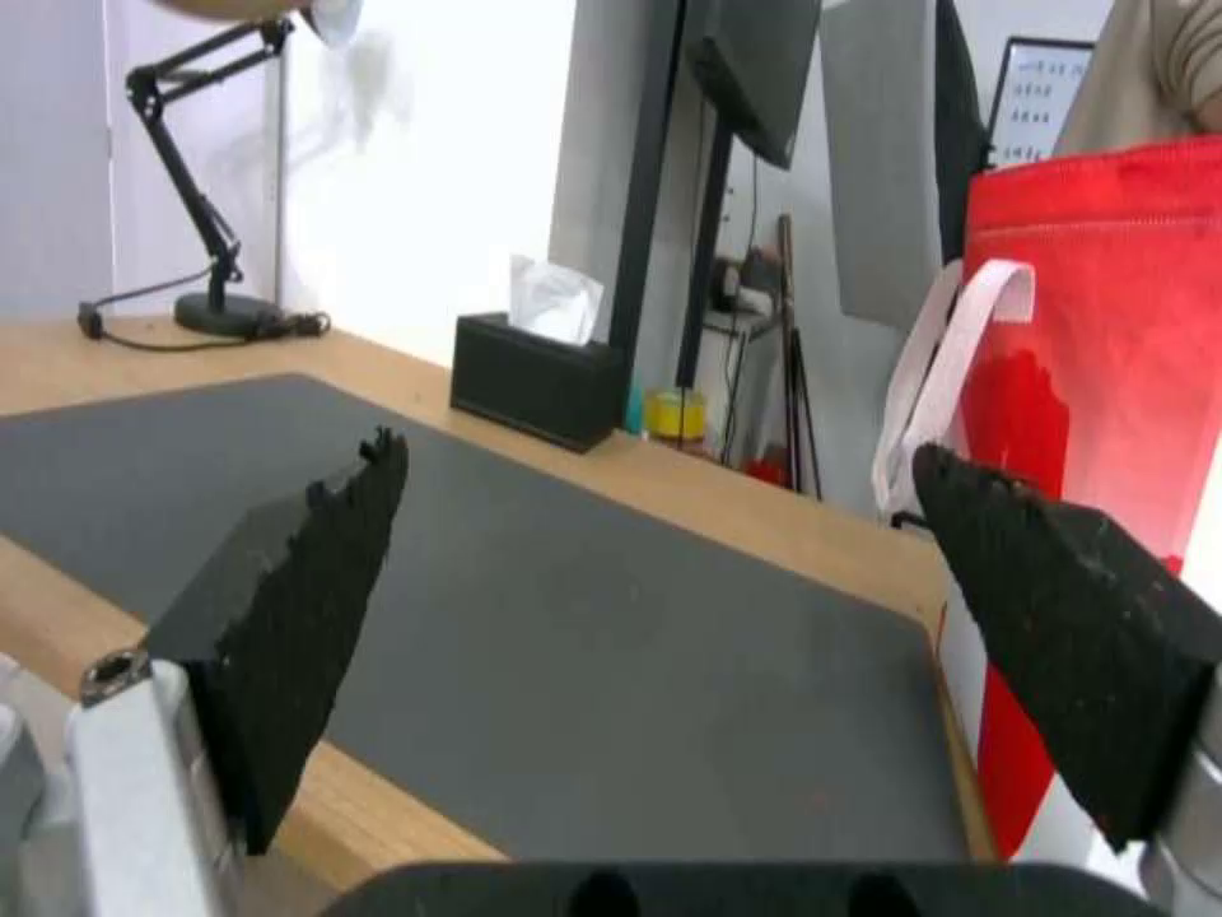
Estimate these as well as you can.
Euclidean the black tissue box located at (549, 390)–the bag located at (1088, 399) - 59.3 centimetres
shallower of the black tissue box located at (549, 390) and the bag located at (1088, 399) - The bag
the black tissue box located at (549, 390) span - 23.5 centimetres
